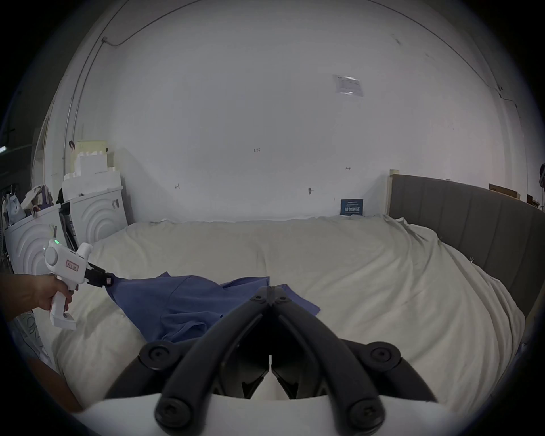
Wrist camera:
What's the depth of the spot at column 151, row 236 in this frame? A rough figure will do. That's 76 cm.
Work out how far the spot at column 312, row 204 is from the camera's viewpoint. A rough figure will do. Close to 106 cm.
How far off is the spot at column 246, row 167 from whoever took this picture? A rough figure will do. Its depth is about 102 cm.
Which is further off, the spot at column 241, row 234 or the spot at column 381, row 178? It would be the spot at column 381, row 178.
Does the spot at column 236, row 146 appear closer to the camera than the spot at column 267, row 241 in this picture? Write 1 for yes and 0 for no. 0
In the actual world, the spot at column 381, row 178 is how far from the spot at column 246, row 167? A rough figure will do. Roughly 97 cm in a straight line.
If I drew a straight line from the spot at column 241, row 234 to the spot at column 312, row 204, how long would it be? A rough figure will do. roughly 53 cm
